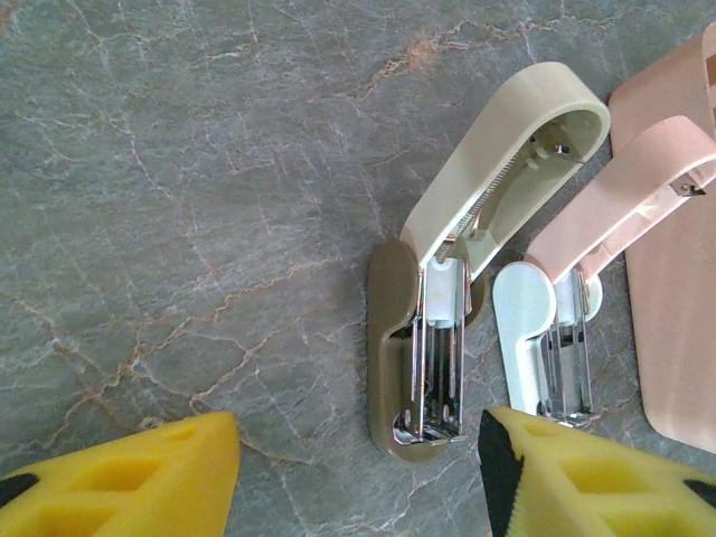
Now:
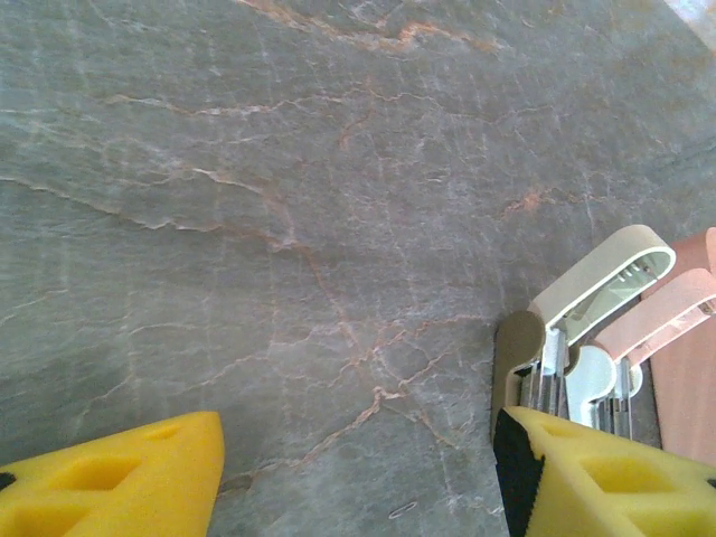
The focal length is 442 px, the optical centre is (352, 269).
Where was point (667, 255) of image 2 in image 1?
[593, 114]
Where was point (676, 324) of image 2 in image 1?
[644, 212]
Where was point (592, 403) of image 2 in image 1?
[531, 340]
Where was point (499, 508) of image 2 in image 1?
[393, 519]
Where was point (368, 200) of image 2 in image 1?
[85, 120]
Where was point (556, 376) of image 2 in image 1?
[456, 328]
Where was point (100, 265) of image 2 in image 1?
out of view
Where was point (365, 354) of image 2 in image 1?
[113, 376]
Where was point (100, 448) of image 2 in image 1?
on the gripper
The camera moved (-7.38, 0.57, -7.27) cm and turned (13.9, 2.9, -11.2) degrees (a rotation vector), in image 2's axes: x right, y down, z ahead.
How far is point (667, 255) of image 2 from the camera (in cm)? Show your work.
In image 1: (593, 114)
Lens distortion: small
Corrected for the turn = (593, 114) rotated by (-13.9, -2.9, 11.2) degrees = (570, 272)
Disparity in x = 570 − 667 = -97 px
Pixels from centre = 570 − 352 = 218 px
Depth = (focal length × move right − pixels from centre × move ahead) ÷ disparity = (442 × (-7.38) − 218 × (-7.27)) ÷ (-97) = (-3261.96 − (-1584.86)) ÷ (-97) = -1677.1 ÷ (-97) = 17.3 cm
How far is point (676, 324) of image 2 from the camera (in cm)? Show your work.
In image 1: (644, 212)
Lens distortion: small
Corrected for the turn = (644, 212) rotated by (-13.9, -2.9, 11.2) degrees = (612, 374)
Disparity in x = 612 − 676 = -64 px
Pixels from centre = 612 − 352 = 260 px
Depth = (focal length × move right − pixels from centre × move ahead) ÷ disparity = (442 × (-7.38) − 260 × (-7.27)) ÷ (-64) = (-3261.96 − (-1890.2)) ÷ (-64) = -1371.76 ÷ (-64) = 21.4 cm
